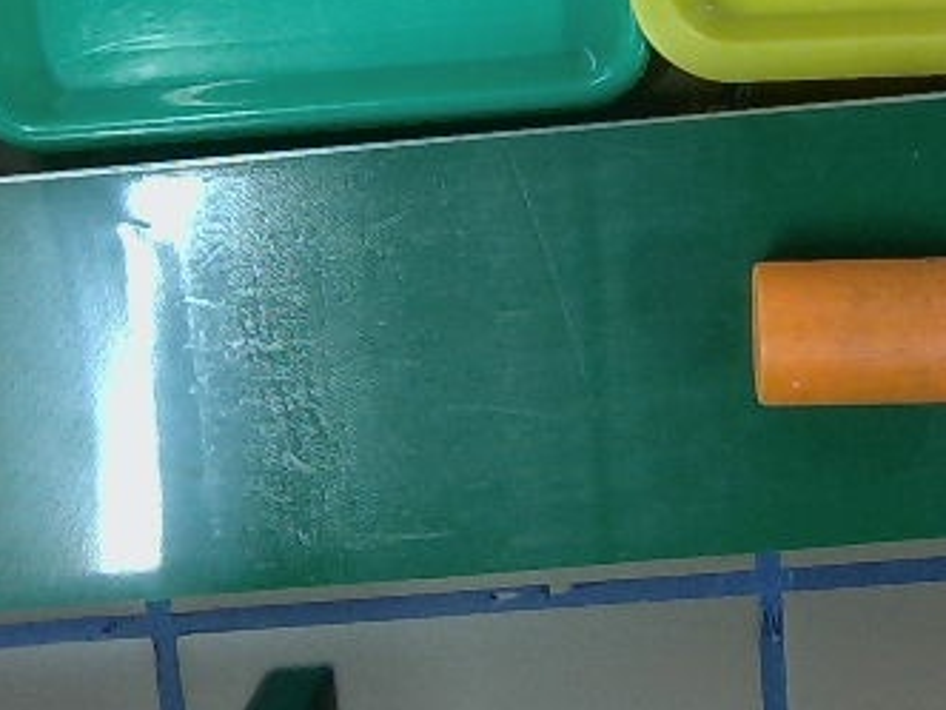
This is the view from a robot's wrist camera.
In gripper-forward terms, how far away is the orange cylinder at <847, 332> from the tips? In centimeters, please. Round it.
25 centimeters or so.
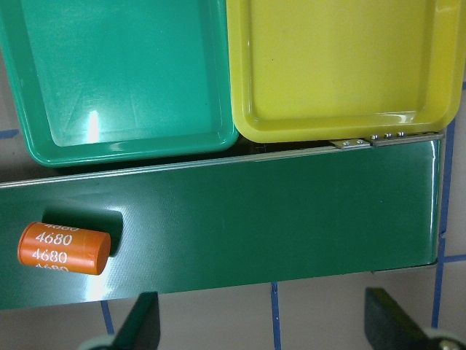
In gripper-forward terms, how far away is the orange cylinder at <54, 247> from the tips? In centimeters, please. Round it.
19 centimeters or so.
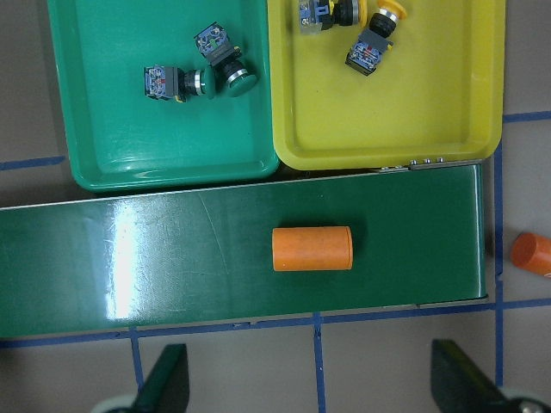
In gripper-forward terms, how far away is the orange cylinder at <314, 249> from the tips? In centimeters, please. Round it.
25 centimeters or so.
